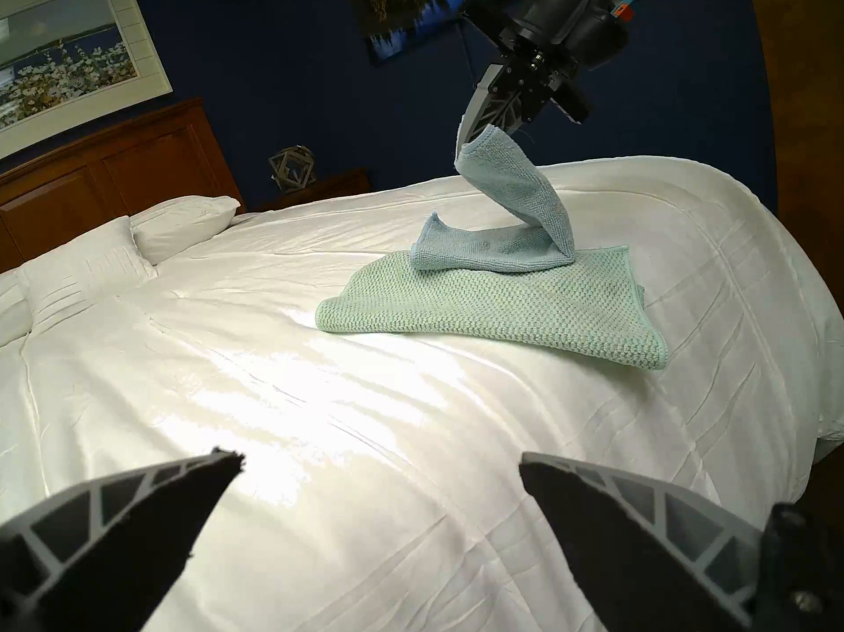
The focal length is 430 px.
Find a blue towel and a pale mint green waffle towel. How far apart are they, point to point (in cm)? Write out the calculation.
Blue towel: at (492, 163), depth ≈ 34.5 cm
Pale mint green waffle towel: at (583, 306), depth ≈ 32.3 cm
Difference in the image plane ≈ 13.5 cm
Depth difference = 34.5 − 32.3 = 2.2 cm
Distance = √(difference in the image plane² + depth difference²) = √(13.5² + 2.2²) = 13.7 cm
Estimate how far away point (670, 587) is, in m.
0.06
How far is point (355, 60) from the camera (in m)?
1.79
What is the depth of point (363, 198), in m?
1.01
